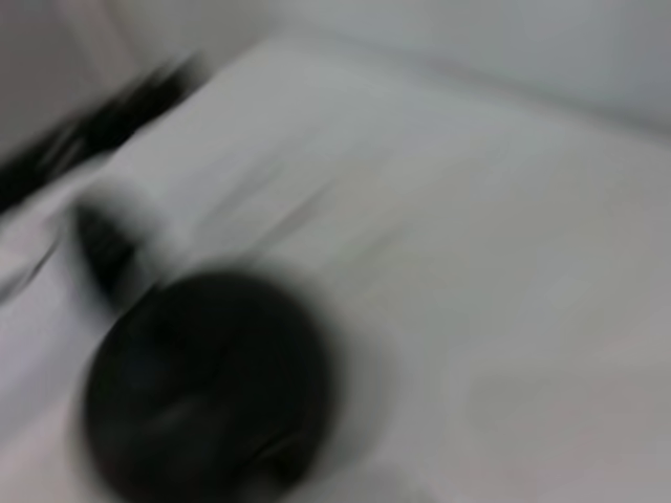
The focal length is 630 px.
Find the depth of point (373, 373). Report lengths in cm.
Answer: I'd say 34.9cm.
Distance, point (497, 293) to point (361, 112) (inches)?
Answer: Approximately 9.6in.
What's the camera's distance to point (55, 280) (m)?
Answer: Close to 0.488m.
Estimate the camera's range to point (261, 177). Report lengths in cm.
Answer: Roughly 51.8cm.
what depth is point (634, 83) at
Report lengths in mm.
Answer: Approximately 449mm.
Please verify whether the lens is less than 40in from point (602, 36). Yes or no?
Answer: yes
